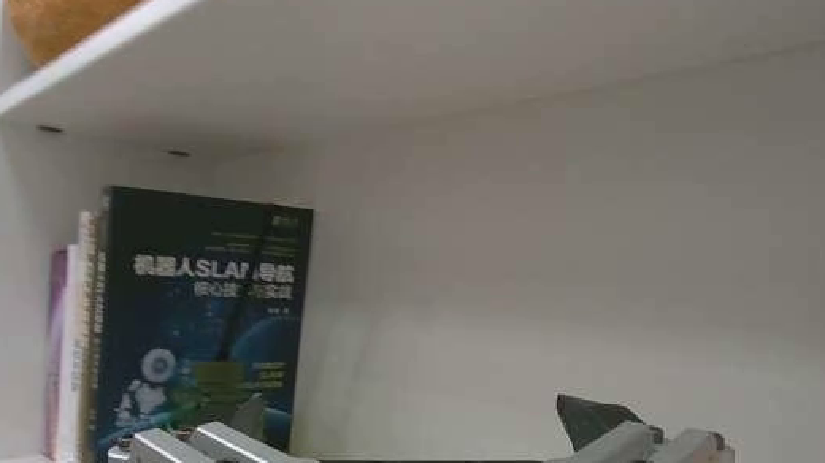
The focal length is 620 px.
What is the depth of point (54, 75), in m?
0.461
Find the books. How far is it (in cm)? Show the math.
Position in the image: (191, 330)
Opposite edges: (92, 339), (295, 361)
Span in the image = √((295 - 92)² + (361 - 339)²) = 204 px
Real span ≈ 18.8 cm
Depth = focal length · real span / span in the image = 620 · 18.8 / 204 = 57.1 cm
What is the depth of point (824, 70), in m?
0.317
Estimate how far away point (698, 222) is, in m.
0.359
